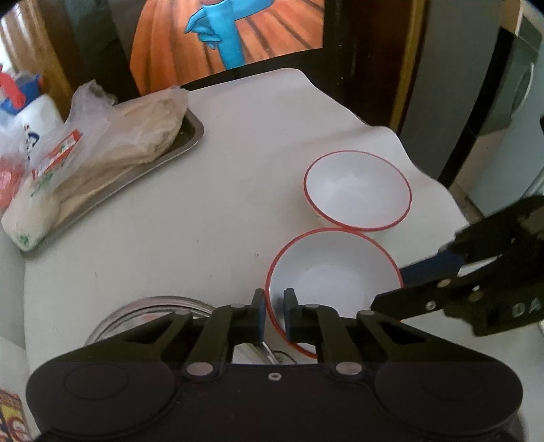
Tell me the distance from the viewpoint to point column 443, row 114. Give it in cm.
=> about 59.5 cm
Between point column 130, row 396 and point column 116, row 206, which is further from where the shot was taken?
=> point column 116, row 206
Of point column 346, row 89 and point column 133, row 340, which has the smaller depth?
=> point column 133, row 340
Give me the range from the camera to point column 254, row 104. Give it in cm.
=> about 33.5 cm
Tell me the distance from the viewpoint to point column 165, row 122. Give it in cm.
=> about 26.4 cm
